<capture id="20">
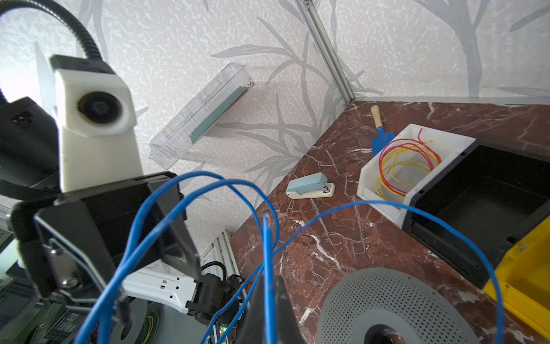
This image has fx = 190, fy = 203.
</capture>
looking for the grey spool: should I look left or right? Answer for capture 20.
right

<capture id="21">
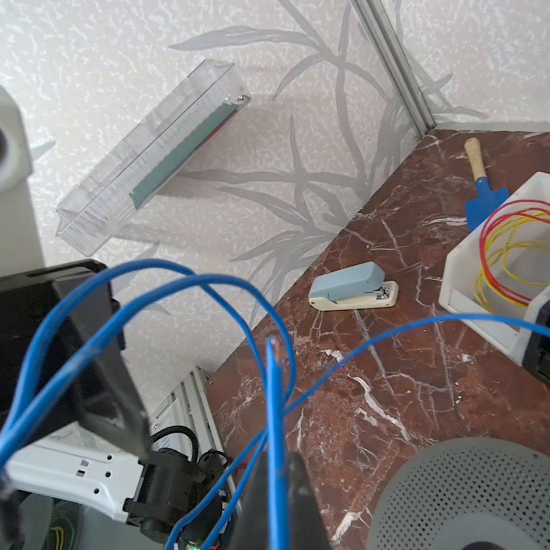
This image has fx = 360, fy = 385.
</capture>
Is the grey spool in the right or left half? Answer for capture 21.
right

